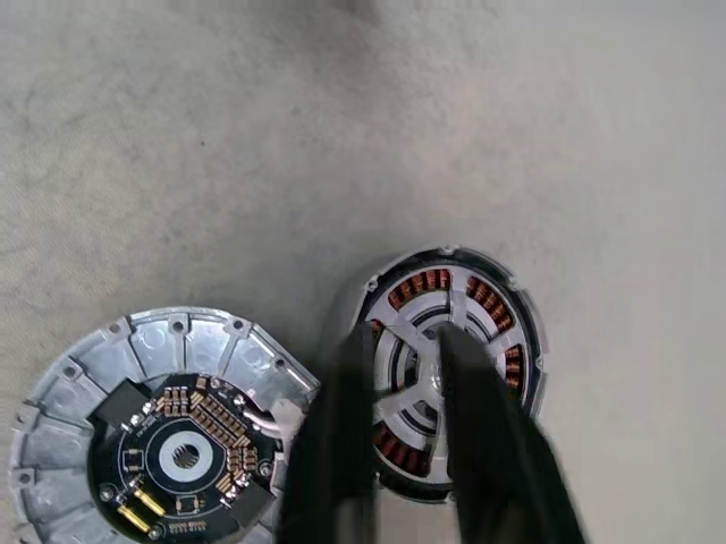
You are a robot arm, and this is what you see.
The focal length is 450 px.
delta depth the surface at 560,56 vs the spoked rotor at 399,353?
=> 11.5 cm
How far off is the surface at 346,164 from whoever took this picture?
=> 18.0 cm
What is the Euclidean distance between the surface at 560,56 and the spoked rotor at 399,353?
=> 20.5 cm
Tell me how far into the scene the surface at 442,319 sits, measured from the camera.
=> 12.8 cm
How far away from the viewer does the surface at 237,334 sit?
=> 11.8 cm
